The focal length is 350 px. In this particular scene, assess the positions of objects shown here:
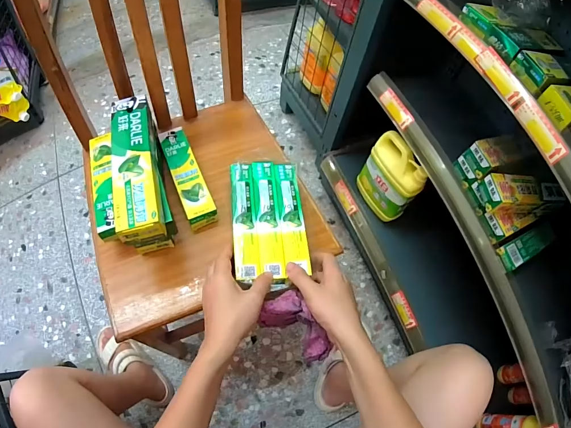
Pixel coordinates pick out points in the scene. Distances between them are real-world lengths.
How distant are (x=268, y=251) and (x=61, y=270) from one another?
0.76 meters

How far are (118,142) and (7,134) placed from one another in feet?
3.45

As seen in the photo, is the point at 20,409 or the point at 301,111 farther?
the point at 301,111

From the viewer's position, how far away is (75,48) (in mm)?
1312

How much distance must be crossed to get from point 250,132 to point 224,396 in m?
0.63

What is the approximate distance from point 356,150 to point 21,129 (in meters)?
1.23

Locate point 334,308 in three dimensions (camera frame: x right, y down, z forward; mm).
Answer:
(59, 111, 403)

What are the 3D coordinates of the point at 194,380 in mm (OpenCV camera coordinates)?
(-99, 178, 338)

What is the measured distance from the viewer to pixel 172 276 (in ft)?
1.67

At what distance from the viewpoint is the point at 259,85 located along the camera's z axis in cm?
128.1

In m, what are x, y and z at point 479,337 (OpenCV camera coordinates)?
(0.526, 0.311, 0.789)

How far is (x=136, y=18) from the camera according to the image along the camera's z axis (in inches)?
17.12

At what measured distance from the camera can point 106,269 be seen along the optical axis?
1.567 ft

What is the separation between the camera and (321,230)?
546 mm

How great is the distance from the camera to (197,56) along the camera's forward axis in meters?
1.34

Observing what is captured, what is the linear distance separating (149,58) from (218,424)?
2.681 ft

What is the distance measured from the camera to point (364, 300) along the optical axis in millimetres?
943

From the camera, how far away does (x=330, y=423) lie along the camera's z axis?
76.5 cm

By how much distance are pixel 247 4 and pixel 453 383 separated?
173.8 centimetres
